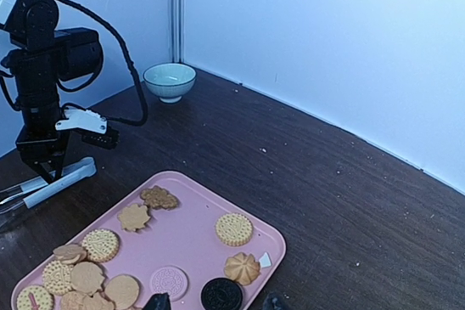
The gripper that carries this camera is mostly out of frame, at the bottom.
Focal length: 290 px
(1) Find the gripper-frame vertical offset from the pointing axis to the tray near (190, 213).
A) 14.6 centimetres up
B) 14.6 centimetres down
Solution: B
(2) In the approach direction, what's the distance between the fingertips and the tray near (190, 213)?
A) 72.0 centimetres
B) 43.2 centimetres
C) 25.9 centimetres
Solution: C
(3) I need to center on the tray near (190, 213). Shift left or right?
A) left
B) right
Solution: A
